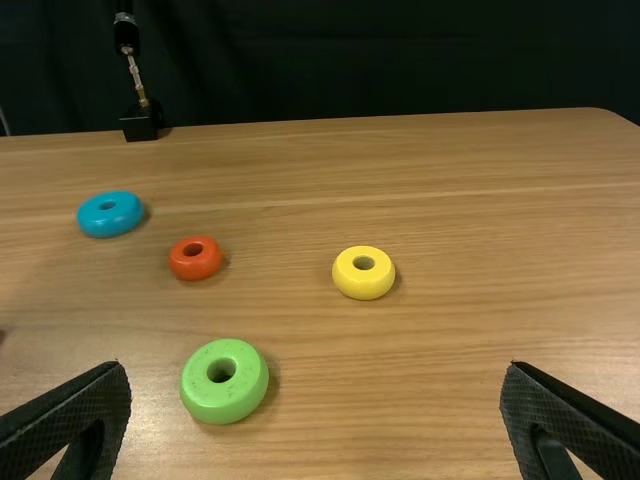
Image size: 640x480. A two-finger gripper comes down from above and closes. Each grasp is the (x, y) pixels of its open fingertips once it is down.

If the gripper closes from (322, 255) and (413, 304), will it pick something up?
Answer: Yes

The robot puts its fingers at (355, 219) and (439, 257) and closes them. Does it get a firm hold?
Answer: No

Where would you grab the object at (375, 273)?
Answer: [[319, 276], [406, 282]]

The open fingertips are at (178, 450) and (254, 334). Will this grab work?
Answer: Yes

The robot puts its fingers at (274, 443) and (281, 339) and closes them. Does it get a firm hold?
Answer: No

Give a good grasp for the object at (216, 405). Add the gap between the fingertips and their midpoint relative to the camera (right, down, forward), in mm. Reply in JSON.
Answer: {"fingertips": [[166, 413], [283, 364]], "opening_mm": 75, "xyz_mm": [-54, 91, 241]}

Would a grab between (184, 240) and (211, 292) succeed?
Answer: Yes

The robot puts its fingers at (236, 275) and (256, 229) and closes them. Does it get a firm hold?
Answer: No

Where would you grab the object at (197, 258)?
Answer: [[159, 275], [234, 253]]

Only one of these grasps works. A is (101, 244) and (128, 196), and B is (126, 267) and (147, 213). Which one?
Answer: A

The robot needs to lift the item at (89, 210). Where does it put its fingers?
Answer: [[70, 233], [153, 205]]

